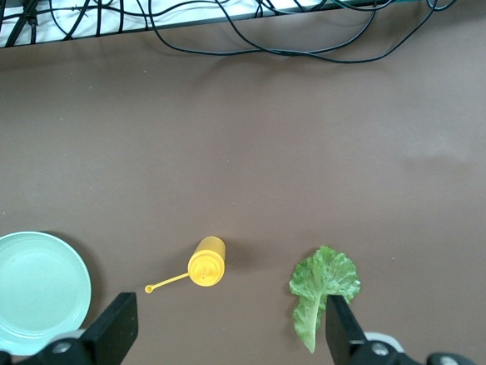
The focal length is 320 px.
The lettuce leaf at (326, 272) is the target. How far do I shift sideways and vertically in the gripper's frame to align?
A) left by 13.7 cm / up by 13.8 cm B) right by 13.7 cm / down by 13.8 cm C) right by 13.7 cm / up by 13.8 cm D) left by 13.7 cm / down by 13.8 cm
B
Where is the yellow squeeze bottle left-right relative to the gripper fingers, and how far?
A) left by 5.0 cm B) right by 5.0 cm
A
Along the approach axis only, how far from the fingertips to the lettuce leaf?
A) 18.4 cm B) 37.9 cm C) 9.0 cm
B
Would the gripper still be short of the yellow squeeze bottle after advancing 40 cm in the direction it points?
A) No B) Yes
A
